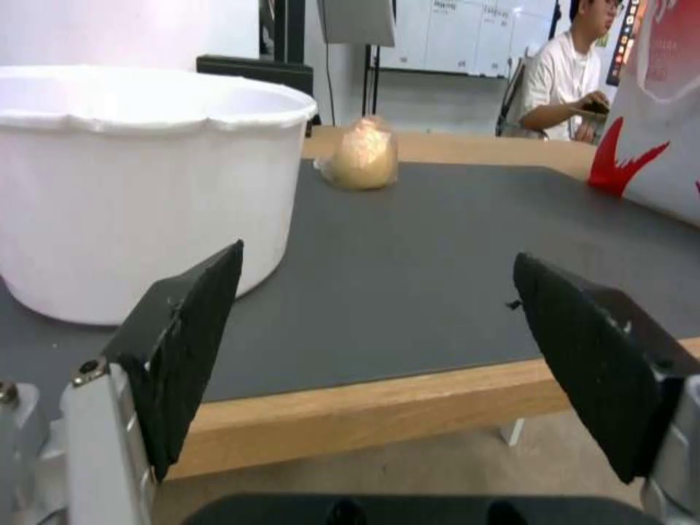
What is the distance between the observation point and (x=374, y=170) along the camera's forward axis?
42.9 centimetres

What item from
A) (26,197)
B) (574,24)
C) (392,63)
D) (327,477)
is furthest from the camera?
(392,63)

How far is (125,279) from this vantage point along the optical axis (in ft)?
0.638

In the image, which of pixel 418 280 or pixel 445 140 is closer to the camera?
pixel 418 280

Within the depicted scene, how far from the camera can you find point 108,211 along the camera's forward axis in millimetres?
175

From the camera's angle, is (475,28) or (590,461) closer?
(590,461)

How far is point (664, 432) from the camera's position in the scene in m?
0.074

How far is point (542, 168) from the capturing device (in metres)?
0.630

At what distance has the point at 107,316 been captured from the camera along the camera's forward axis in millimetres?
205

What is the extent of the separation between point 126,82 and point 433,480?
1.097 m

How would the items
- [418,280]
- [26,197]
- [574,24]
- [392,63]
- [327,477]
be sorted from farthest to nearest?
[392,63]
[574,24]
[327,477]
[418,280]
[26,197]

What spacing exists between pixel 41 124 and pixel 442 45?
10.288ft

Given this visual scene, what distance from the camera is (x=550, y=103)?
6.640ft

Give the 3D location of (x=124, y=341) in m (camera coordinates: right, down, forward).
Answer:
(-0.051, 0.013, 0.080)

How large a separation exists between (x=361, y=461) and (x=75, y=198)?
1.074 metres

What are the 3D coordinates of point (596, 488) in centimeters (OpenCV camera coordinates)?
(78.1, 53.7, 109.9)

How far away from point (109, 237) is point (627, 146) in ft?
2.010

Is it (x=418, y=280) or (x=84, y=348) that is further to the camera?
(x=418, y=280)

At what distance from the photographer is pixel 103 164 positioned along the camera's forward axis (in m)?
0.164

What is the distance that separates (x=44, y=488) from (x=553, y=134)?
2.318m

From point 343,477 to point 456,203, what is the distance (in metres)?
0.845

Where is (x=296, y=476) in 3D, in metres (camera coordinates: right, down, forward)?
(-0.159, 0.480, 1.050)

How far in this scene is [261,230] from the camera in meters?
0.231
